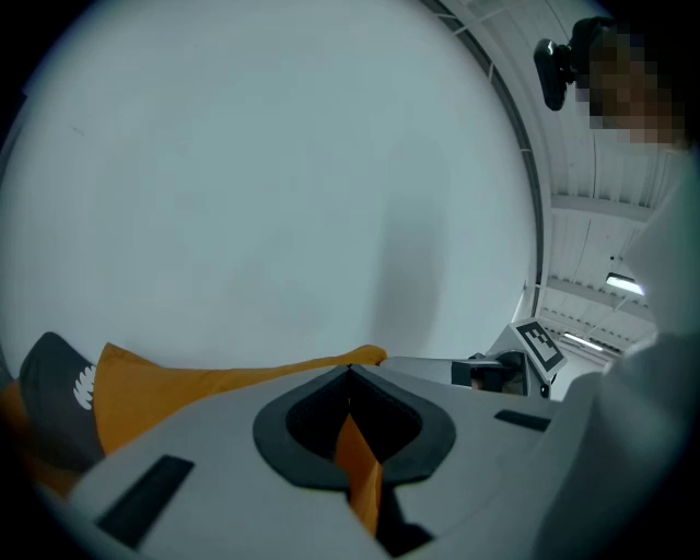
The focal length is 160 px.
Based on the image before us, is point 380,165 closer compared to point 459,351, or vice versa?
point 380,165

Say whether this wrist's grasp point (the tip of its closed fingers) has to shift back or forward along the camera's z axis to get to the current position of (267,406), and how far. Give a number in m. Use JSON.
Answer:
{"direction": "back", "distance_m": 0.054}

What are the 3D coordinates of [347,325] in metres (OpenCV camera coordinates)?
(0.000, 0.087, 0.313)

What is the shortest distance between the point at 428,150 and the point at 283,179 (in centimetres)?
35.6

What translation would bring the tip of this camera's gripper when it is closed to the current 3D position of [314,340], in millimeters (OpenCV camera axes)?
(-68, 56, 178)

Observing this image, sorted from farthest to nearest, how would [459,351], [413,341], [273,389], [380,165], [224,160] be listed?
[459,351], [413,341], [380,165], [224,160], [273,389]

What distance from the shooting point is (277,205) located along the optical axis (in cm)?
21.6

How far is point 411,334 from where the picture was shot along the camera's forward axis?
0.415m

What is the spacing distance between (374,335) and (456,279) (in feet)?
1.094

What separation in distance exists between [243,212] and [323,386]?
23.2 cm

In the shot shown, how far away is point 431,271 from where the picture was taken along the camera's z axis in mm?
399

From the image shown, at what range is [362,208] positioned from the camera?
0.911ft

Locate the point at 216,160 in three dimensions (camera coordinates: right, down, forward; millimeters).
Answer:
(-181, -166, 161)

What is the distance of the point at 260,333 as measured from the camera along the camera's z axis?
0.241 m

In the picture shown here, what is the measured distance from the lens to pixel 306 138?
209 mm

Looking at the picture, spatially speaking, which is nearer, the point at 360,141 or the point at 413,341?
the point at 360,141

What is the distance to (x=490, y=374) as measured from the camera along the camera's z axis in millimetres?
104

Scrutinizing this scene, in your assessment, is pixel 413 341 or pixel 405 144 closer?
pixel 405 144

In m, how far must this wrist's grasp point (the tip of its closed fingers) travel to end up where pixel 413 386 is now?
0.045

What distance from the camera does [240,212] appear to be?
19.5cm

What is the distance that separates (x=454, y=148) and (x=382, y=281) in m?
0.472

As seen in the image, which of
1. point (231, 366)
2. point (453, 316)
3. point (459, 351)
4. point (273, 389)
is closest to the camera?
point (273, 389)

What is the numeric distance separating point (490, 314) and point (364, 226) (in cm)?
90.5

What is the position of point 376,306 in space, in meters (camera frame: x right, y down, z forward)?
(0.061, 0.055, 0.337)

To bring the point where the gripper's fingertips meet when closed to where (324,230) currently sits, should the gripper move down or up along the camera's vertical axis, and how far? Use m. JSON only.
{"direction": "up", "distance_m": 0.133}

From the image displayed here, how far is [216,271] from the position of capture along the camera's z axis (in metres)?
0.195

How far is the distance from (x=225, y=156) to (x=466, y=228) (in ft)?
2.014
